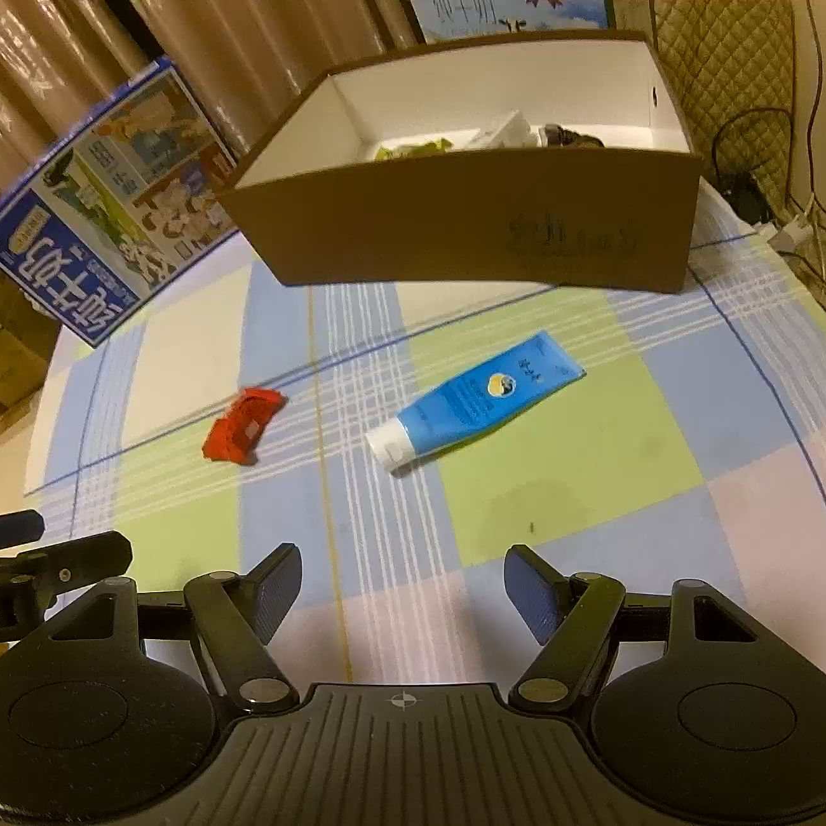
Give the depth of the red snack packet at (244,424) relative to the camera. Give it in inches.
It's roughly 13.4 in from the lens.
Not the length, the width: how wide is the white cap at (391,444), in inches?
Best guess: 0.9 in.
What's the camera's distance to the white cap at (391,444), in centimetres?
Close to 28.1 cm.
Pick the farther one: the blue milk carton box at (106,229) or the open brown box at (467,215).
It would be the blue milk carton box.
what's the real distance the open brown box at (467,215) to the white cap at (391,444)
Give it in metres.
Approximately 0.158 m.
